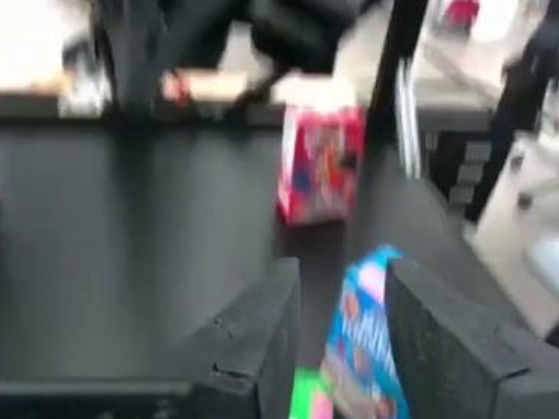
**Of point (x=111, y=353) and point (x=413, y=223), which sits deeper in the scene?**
point (x=413, y=223)

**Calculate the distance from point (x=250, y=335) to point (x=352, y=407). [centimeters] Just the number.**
30.2

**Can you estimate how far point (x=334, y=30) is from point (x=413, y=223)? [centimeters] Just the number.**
34.0

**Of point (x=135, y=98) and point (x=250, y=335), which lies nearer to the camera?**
point (x=250, y=335)

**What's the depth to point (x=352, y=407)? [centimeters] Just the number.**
34.1

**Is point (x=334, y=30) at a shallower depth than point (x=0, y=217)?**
Yes.

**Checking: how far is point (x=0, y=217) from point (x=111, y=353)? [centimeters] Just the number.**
20.3

